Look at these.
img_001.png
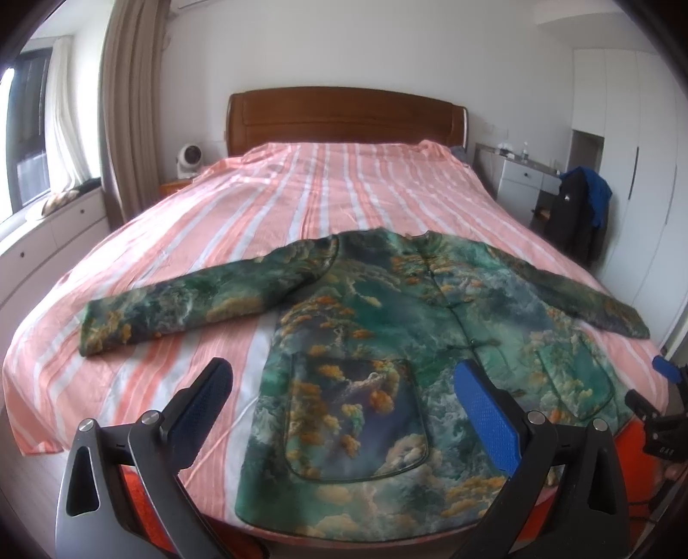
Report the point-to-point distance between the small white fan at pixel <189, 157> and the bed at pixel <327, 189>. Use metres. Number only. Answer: 1.4
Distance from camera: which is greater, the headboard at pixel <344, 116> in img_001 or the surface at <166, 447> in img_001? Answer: headboard at pixel <344, 116> in img_001
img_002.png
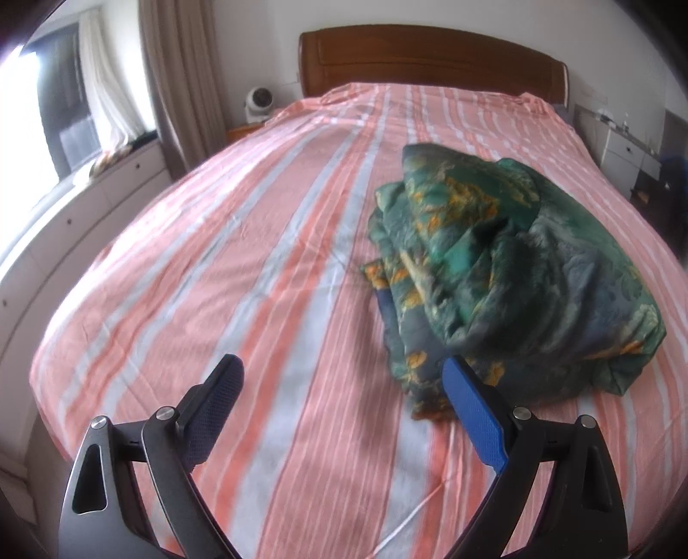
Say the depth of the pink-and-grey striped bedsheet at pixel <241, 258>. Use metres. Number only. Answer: 0.3
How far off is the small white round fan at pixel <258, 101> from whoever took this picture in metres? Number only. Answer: 1.5
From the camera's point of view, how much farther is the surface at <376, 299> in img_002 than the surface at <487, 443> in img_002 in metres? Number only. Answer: 0.2
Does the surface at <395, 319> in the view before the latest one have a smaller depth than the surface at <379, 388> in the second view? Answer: no
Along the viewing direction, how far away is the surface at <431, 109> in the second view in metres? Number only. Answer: 1.0
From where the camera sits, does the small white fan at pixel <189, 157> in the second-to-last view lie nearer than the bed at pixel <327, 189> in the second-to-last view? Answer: no
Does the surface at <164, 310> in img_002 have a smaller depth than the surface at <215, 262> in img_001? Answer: yes
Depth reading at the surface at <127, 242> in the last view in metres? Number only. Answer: 0.4
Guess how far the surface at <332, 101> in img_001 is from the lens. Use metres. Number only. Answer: 1.6
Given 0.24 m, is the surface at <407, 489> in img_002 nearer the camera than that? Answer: yes
